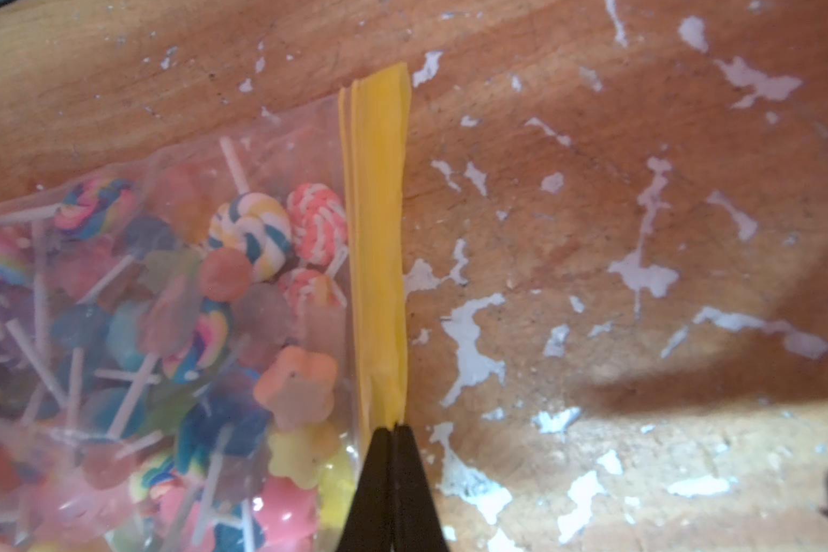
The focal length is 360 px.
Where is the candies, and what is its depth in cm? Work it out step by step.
Position in the image: (250, 233)
Edge pixels: (220, 206), (288, 258)
Span in the image = √((288 - 220)² + (258 - 206)²) = 86 px
Real span ≈ 2.8 cm
Distance from the camera = focal length × real span / span in the image = 360 × 2.8 / 86 = 11.7 cm
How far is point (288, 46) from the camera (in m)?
0.120
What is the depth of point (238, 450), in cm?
10.4
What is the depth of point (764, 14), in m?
0.095
